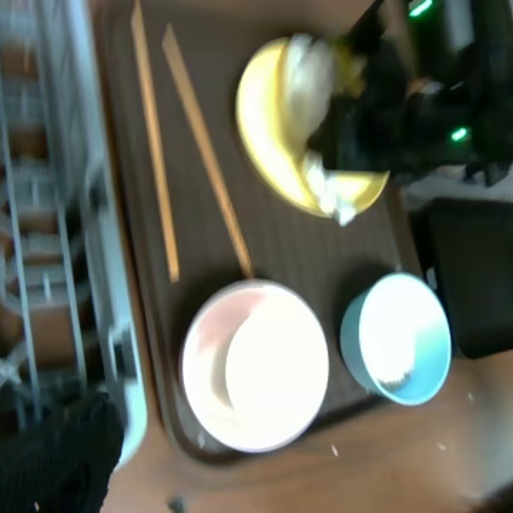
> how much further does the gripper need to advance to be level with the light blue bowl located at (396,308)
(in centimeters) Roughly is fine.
34 centimeters
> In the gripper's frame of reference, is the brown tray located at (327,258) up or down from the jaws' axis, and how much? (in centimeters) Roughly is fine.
down 13 centimeters
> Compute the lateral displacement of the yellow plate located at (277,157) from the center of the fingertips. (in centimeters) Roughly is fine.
left 4 centimeters
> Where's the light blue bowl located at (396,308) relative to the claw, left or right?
right
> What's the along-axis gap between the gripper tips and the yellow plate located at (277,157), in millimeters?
379 millimeters
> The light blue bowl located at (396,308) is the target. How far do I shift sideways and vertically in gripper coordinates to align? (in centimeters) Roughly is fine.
right 8 centimeters / down 19 centimeters
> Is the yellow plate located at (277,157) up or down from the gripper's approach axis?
down
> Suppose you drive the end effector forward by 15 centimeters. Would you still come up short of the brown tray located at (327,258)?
yep
